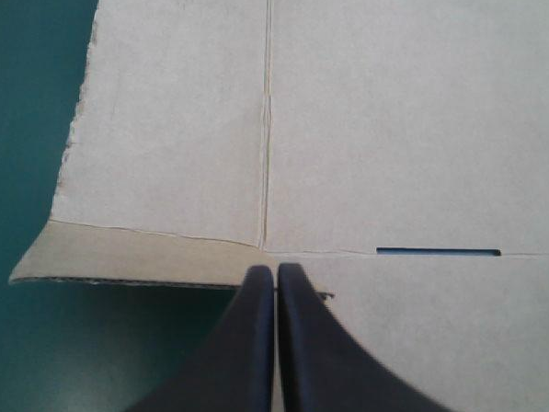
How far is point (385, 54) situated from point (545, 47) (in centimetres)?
9.6

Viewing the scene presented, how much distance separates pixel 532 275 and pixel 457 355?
57mm

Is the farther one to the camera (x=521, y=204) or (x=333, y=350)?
(x=521, y=204)

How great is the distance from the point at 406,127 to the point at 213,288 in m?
0.142

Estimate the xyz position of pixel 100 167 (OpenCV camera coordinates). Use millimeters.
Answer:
(-99, -22, 260)

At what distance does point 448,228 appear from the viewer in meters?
0.244

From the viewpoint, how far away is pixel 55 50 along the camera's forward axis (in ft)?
0.947

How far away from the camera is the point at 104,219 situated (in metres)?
0.250

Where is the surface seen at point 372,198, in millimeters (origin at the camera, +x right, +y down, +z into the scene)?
(54, -4, 251)

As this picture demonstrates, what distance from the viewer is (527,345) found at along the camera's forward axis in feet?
0.736

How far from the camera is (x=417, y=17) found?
28.5 centimetres

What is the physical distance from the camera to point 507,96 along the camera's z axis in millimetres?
268

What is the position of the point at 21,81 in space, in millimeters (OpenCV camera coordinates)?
(-158, -78, 282)

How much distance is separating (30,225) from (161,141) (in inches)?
3.31

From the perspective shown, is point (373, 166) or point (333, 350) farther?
point (373, 166)

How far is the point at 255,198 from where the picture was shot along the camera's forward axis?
0.252m

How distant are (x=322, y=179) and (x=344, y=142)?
0.091 feet

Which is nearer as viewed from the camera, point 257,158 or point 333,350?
point 333,350

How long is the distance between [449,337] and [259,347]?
175mm

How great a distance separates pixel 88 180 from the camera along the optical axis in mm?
257

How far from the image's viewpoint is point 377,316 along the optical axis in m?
0.231
